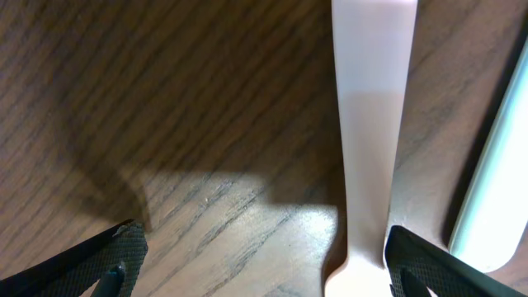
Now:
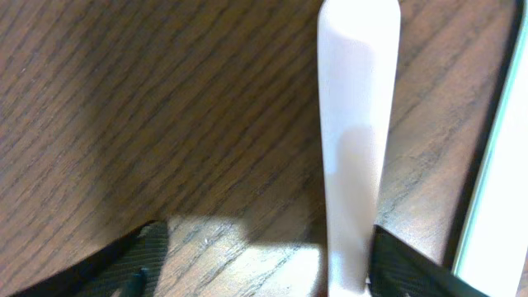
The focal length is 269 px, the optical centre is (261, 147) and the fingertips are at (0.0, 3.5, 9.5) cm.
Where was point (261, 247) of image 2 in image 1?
[262, 205]
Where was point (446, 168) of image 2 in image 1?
[457, 124]
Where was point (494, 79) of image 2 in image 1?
[520, 22]
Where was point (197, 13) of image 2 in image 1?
out of view
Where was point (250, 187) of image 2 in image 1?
[251, 145]
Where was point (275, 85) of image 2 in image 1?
[278, 32]
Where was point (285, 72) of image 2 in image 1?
[289, 17]
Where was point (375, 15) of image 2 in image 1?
out of view
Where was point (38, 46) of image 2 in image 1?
out of view
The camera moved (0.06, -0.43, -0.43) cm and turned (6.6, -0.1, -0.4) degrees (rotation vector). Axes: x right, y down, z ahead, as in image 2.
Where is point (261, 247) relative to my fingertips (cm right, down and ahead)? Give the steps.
Same point in image 1: (262, 205)
Lens distortion: small
Corrected for the turn = (262, 205) rotated by (-6.6, 0.1, 0.4) degrees = (262, 238)
Parallax in y = 238 - 247 = -9 px, too small to triangulate
Estimated depth ≈ 9.7 cm
Right of the camera = (x - centre x) × depth / focal length = (261 - 261) × 9.7 / 269 = 0.0 cm
Down from the camera = (y - centre y) × depth / focal length = (247 - 147) × 9.7 / 269 = 3.6 cm
From the fingertips = (right, down, depth) - fingertips = (0.0, 3.6, 9.7) - (0.0, 3.5, 9.5) = (0.0, 0.1, 0.2) cm
Between the fingers? yes
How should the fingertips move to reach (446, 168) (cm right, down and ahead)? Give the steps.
Same point in image 1: (457, 124)
Lens distortion: small
Corrected for the turn = (457, 124) rotated by (-6.6, 0.1, 0.4) degrees = (457, 156)
Parallax in y = 156 - 168 = -12 px
Pixels from centre = 156 - 147 = 9 px
Depth = (focal length × move down - pixels from centre × move ahead) / parallax = (269 × (-0.43) - 9 × (-0.43)) / (-12) = (-115.67 - (-3.87)) / (-12) = -111.8 / (-12) = 9.3 cm
Right of the camera = (x - centre x) × depth / focal length = (446 - 261) × 9.3 / 269 = 6.4 cm
Down from the camera = (y - centre y) × depth / focal length = (168 - 147) × 9.3 / 269 = 0.7 cm
From the fingertips = (right, down, depth) - fingertips = (6.4, 0.7, 9.3) - (0.0, 3.5, 9.5) = (6.4, -2.8, -0.2) cm
Between the fingers? no
